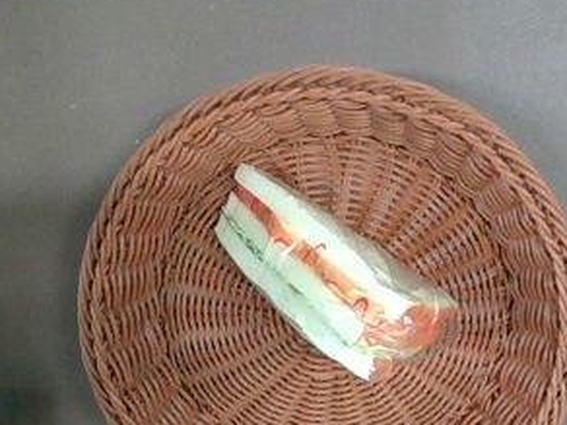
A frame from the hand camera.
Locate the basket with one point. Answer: x=160, y=410
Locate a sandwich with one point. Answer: x=331, y=274
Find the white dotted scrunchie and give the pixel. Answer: Not visible
